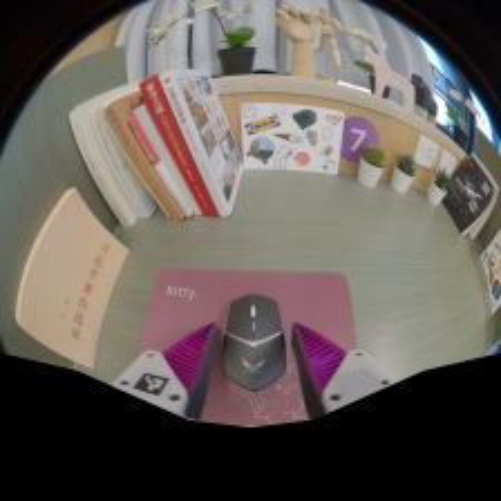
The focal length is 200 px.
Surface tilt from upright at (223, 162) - 12°
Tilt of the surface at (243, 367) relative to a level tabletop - 22°
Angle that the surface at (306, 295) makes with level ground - 1°
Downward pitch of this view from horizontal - 54°
